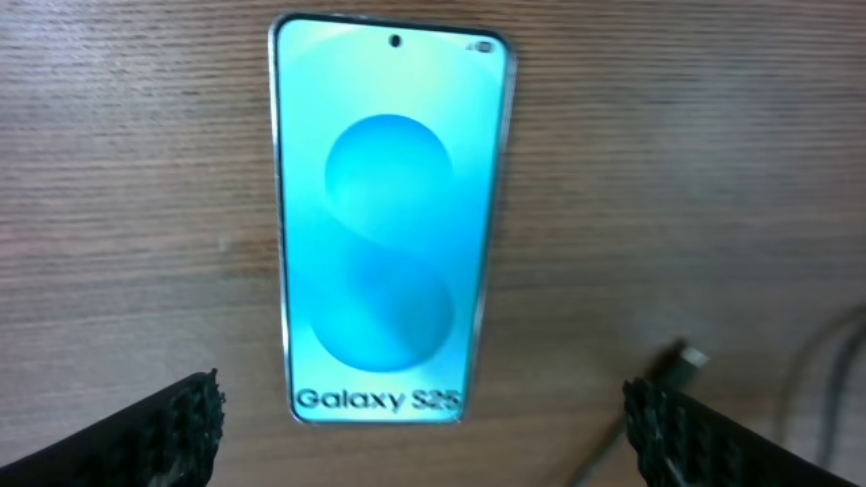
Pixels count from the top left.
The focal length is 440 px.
The Euclidean distance from the gripper fingertips to the phone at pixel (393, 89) is 0.09 m.
